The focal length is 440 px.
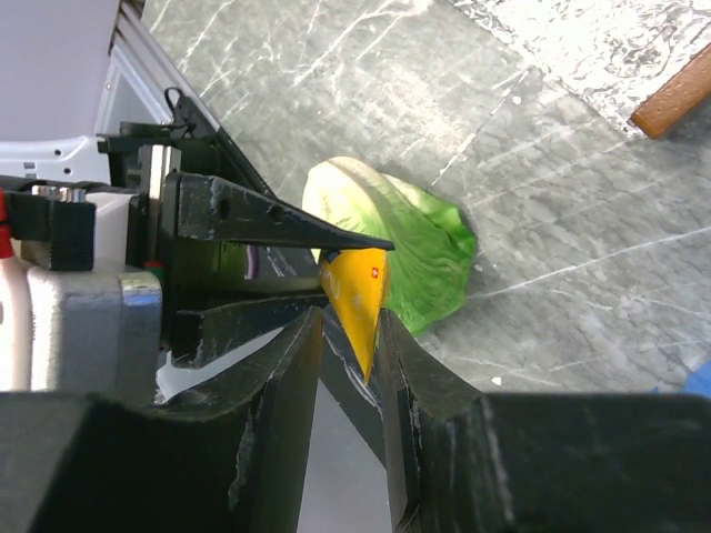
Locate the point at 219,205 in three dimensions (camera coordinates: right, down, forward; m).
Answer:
(-0.051, -0.021, 0.155)

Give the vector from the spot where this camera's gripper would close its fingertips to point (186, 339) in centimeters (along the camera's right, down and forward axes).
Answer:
(-5.7, 0.8, 0.3)

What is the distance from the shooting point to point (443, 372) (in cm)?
9.0

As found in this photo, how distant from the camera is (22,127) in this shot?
691 mm

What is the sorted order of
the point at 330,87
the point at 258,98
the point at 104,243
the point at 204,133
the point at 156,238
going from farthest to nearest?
the point at 204,133 → the point at 258,98 → the point at 330,87 → the point at 156,238 → the point at 104,243

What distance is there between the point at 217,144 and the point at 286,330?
503 millimetres

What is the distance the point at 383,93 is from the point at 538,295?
0.233m

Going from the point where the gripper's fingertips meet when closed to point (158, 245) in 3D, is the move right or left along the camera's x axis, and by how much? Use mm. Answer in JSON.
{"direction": "left", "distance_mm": 67}

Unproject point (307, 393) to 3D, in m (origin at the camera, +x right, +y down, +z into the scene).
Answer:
(-0.016, 0.036, 0.123)

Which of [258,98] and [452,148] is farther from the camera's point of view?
[258,98]

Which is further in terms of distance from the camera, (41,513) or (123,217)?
(123,217)

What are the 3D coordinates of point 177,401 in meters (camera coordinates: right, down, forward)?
(-0.031, 0.023, 0.072)

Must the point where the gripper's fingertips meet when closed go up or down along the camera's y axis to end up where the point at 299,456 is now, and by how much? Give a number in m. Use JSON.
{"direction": "down", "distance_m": 0.031}

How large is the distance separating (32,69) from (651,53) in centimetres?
77.9

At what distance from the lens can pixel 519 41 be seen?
1.098ft

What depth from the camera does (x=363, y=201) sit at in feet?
1.180

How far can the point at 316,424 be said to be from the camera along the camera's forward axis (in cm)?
56.4

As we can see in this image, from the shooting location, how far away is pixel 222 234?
0.158 m

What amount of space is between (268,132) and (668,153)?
15.69 inches

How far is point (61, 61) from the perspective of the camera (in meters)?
0.655

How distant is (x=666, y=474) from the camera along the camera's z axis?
30mm

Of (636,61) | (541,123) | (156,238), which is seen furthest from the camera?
(541,123)

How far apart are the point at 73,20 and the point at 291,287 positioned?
67.1 cm

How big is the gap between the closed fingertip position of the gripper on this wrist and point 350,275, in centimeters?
4.2

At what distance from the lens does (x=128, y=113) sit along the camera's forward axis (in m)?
0.695

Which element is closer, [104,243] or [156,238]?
[104,243]

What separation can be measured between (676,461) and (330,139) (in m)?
0.461
